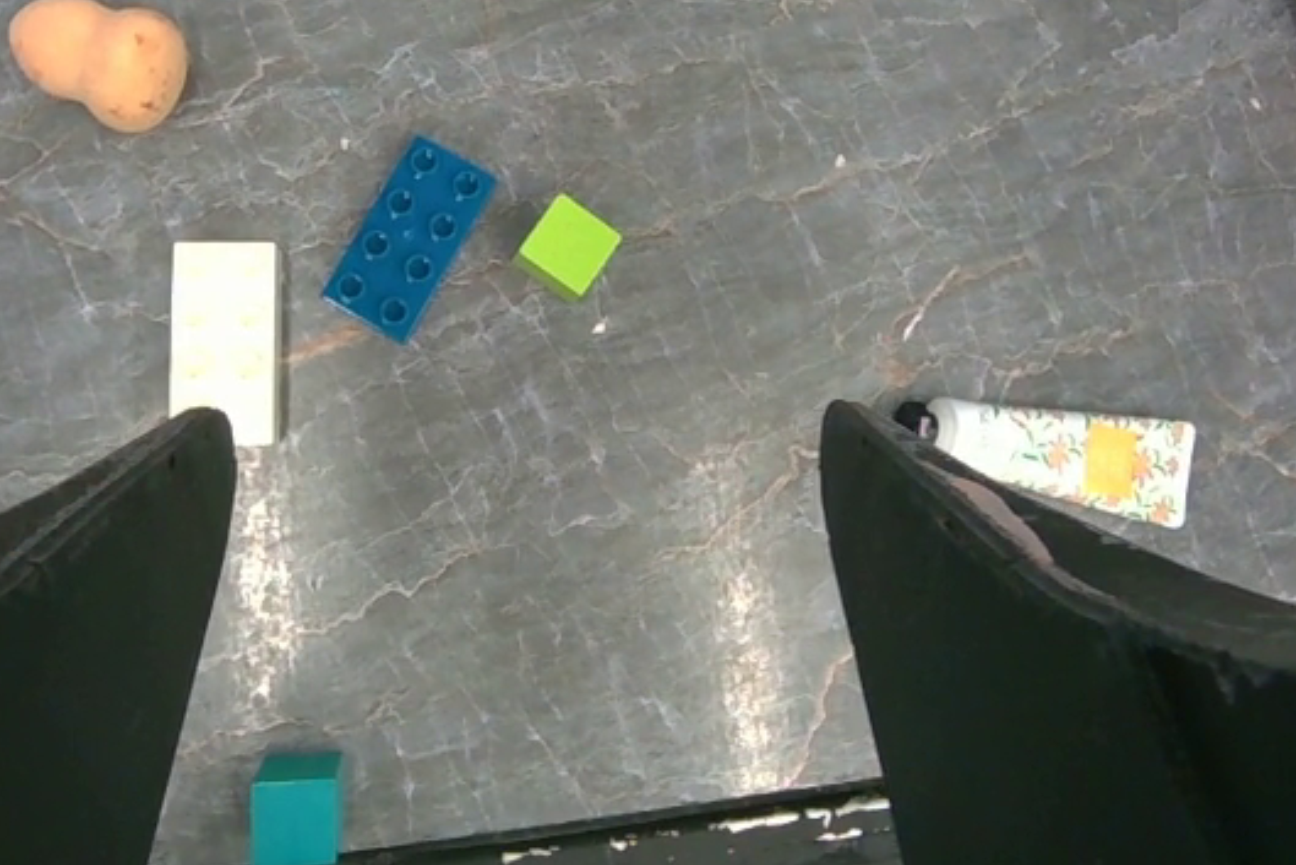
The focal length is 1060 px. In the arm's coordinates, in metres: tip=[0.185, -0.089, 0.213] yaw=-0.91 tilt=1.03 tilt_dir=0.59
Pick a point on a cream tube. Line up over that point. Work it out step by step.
Cream tube: at (1106, 461)
Spot straight below the gripper: (464, 443)
Gap right in the image ≈ 0.221 m
Gap up in the image ≈ -0.010 m
Image right, in the arm's axes = (cos(yaw), sin(yaw)) = (cos(-0.91), sin(-0.91)) = (0.614, -0.790)
Image up, in the arm's axes = (-sin(yaw), cos(yaw)) = (0.790, 0.614)
Move = gap right * image right + gap up * image up = 0.221 * (0.614, -0.790) + (-0.010) * (0.790, 0.614) = (0.128, -0.181) m
Target = tip + move = (0.185, -0.089) + (0.128, -0.181) = (0.313, -0.270) m
Distance to move = sqrt(0.128^2 + (-0.181)^2) = 0.222 m
Lined up before moving (within 0.02 m)? 0.222 >= 0.02, so no
